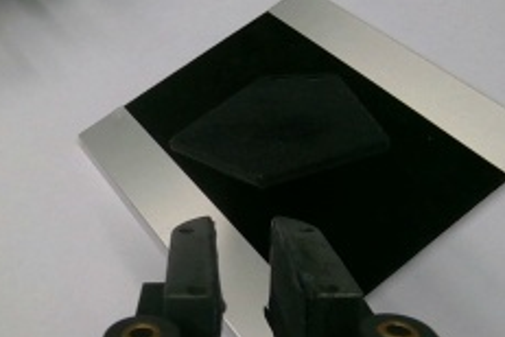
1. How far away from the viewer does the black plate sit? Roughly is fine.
Looks like 223 millimetres.
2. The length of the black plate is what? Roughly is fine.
About 90 millimetres, I think.
